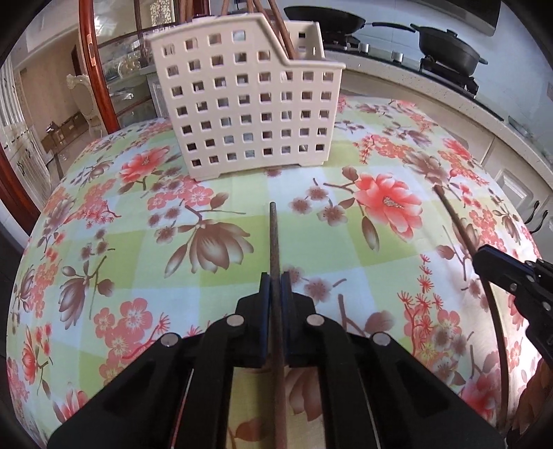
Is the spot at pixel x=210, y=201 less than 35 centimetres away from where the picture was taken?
Yes.

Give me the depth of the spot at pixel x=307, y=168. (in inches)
Close to 8.4 inches.

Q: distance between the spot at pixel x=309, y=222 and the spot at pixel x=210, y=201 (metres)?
About 0.089 metres apart.

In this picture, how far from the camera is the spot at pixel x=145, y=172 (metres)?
Around 0.221 metres.

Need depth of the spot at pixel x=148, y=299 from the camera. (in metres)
It's roughly 0.127 metres from the lens.

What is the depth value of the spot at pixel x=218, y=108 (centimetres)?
Close to 14.6 centimetres.

